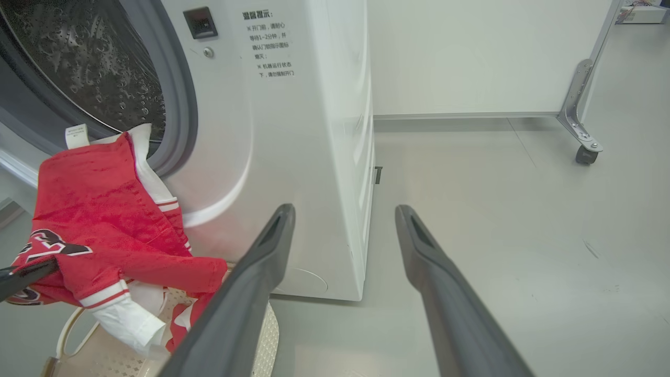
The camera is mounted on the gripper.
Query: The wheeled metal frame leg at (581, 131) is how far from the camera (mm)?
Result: Close to 632 mm.
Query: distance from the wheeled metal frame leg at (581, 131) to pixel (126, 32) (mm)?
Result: Looks like 1061 mm.
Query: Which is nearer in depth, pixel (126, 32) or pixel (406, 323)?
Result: The closer one is pixel (406, 323).
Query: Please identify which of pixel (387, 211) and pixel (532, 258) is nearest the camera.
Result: The nearer one is pixel (532, 258).
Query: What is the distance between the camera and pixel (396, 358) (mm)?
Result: The camera is 370 mm from pixel (396, 358).
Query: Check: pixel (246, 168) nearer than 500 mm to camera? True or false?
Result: True.
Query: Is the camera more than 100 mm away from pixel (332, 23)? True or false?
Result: True.
